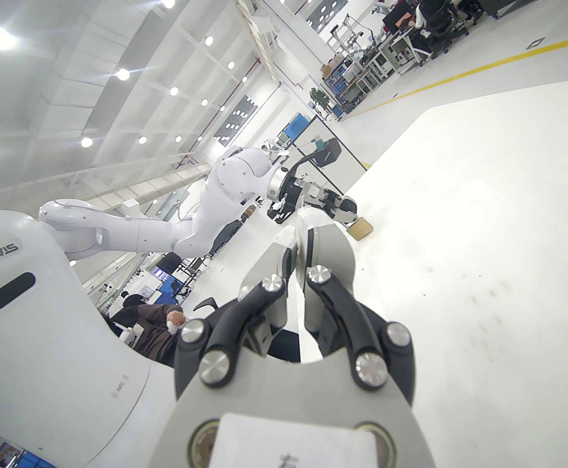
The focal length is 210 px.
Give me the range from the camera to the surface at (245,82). 579.4 cm
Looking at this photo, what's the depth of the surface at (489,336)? 17.2 cm
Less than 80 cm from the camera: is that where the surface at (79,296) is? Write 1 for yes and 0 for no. 1
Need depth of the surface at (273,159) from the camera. 45.0 cm
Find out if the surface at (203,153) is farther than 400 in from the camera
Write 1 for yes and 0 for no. 0
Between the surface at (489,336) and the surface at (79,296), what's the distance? 59.2 cm
